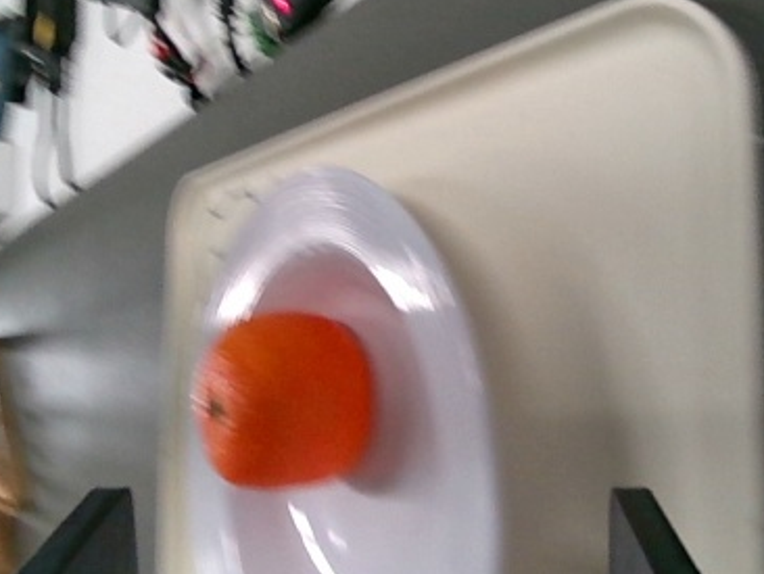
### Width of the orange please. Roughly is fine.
Approximately 7 cm

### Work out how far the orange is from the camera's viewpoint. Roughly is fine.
Approximately 28 cm

